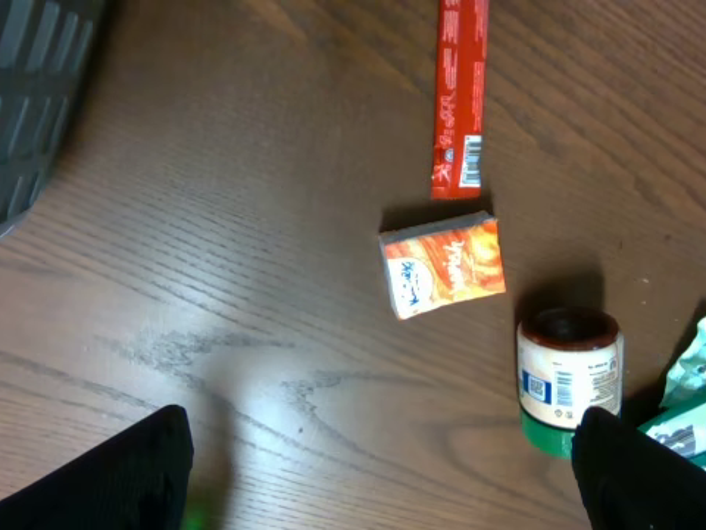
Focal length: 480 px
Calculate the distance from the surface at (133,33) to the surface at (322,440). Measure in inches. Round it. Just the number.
11

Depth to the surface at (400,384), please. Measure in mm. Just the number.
348

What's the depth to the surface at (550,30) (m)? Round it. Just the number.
0.29

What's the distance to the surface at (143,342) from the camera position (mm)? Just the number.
317

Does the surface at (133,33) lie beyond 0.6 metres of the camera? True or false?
false

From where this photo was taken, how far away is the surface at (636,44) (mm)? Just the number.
300

